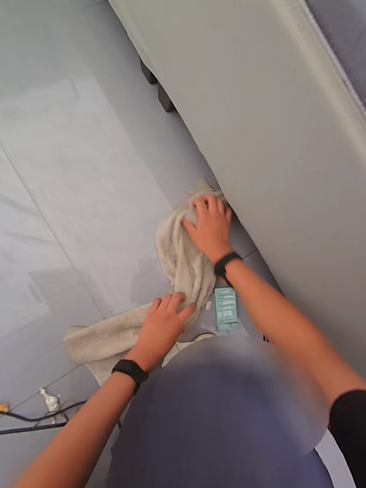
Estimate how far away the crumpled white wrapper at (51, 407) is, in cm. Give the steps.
Opposite edges: (41, 387), (55, 422)
True size: about 8.4 cm
Apparent size = sqrt((55 - 41)^2 + (422 - 387)^2) = 38 px
Focal length: about 210 px
Depth = focal length * true size / apparent size = 210 * 8.4 / 38 = 46.4 cm
